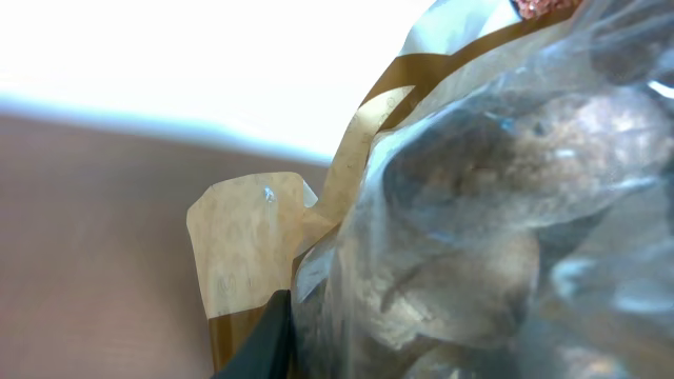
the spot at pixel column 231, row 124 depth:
53.5 cm.
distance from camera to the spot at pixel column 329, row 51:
44.8 cm.
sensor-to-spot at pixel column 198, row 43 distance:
42.7 cm.
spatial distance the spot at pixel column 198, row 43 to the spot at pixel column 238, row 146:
18.5 cm.
